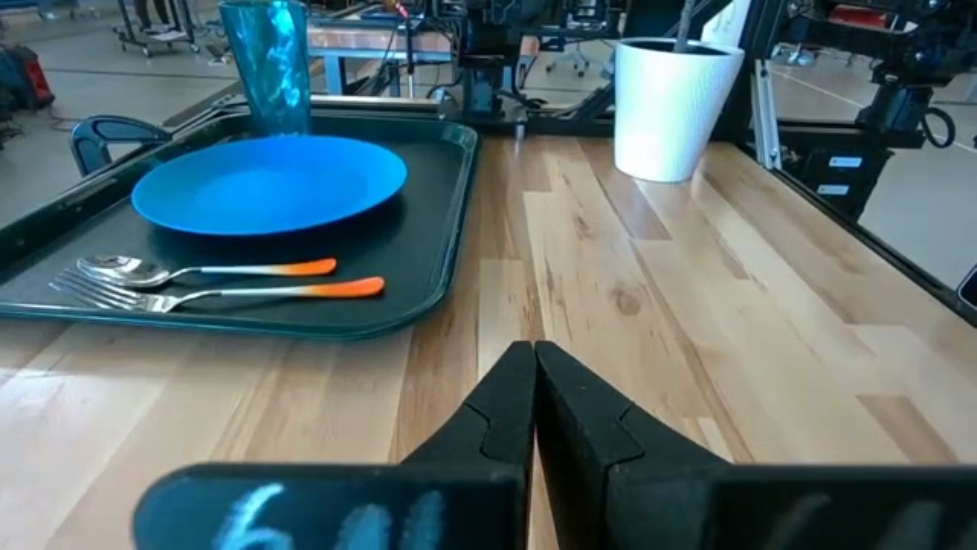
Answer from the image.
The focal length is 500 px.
width of the white pot in scene: 11.0 cm
sensor-to-plate distance: 51.8 cm
the white pot at (672, 87) / the plate at (270, 182) distance: 42.6 cm
